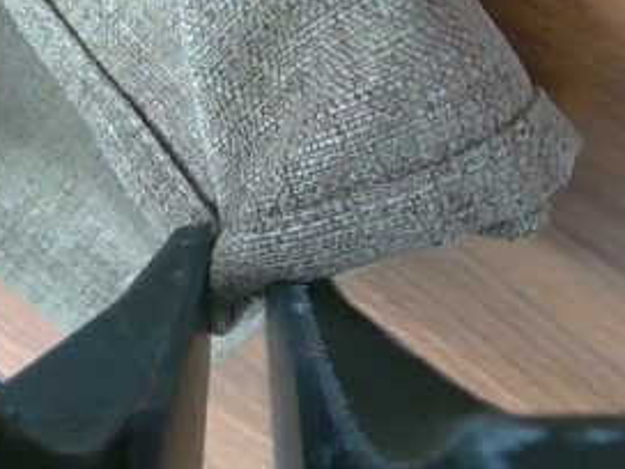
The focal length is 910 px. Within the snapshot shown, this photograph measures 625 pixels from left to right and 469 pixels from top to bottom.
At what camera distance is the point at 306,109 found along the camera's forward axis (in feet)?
0.378

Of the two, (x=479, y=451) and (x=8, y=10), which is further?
(x=8, y=10)

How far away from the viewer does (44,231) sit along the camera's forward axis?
20.8 cm

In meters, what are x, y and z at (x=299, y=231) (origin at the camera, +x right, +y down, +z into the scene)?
(-0.002, -0.001, 0.122)

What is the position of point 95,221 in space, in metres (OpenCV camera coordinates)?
(-0.049, -0.003, 0.203)

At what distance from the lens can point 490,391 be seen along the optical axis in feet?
0.610

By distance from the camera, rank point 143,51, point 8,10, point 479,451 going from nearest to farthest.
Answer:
point 479,451 < point 143,51 < point 8,10

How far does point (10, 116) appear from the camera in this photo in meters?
0.190

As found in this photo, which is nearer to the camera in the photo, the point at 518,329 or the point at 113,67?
the point at 113,67

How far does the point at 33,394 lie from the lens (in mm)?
80

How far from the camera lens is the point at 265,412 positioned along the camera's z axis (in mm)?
248

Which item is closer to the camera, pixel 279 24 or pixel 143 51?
pixel 279 24

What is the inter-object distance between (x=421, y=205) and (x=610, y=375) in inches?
2.61

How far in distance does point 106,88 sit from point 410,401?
8.9 centimetres

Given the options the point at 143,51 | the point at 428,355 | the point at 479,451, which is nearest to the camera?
the point at 479,451

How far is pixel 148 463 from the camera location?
2.63 inches

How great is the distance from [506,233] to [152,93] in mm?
61

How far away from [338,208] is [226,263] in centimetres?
2.0

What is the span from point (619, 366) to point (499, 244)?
3.0 cm

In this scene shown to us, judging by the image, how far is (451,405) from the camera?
82mm

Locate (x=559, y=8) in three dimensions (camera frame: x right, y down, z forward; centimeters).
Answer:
(3.2, -2.9, 11.6)

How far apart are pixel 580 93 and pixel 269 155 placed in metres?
0.043

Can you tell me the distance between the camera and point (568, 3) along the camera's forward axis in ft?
0.378
